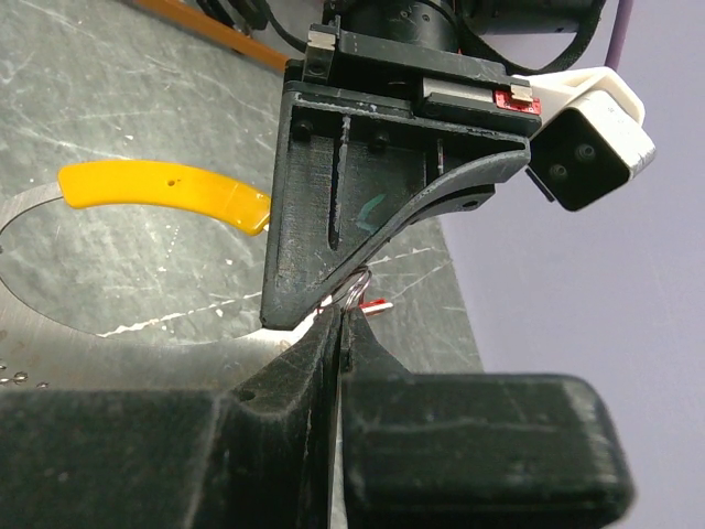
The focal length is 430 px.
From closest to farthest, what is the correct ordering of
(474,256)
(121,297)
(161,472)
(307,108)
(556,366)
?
(161,472), (307,108), (121,297), (556,366), (474,256)

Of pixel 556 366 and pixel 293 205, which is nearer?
pixel 293 205

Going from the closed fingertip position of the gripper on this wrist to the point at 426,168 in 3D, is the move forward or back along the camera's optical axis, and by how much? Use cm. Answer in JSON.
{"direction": "forward", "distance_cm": 2.2}

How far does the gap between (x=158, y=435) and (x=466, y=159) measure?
0.164 m

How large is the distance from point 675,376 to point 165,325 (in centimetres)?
64.5

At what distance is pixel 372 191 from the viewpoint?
6.47 inches

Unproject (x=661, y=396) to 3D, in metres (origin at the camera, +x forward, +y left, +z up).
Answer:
(0.596, -0.418, -0.187)

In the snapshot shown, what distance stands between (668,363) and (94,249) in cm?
70.8

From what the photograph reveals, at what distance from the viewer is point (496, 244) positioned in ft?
2.406

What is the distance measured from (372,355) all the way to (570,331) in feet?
2.177

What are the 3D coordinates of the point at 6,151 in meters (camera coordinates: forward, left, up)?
(0.370, 0.307, 0.095)

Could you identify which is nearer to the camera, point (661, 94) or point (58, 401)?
point (58, 401)

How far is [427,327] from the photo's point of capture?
2.286 feet

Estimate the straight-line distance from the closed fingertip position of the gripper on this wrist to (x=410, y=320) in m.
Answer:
0.533

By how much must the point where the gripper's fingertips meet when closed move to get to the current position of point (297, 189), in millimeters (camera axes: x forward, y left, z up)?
(7, 20, 43)

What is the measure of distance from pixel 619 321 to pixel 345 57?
0.621m

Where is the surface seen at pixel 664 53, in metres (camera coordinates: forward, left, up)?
(0.532, -0.377, 0.258)

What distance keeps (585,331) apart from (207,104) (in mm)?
617

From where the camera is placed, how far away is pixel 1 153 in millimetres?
368

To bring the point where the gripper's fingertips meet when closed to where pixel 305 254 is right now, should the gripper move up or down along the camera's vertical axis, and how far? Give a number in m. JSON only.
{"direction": "up", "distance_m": 0.019}

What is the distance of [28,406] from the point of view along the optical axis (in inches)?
1.32

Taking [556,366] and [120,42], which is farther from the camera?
[556,366]

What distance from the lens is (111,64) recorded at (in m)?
0.449

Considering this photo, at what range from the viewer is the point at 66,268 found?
380 millimetres

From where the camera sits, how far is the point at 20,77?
0.390 meters

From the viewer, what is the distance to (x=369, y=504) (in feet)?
0.094

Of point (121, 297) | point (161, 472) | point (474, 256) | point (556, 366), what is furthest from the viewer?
point (474, 256)
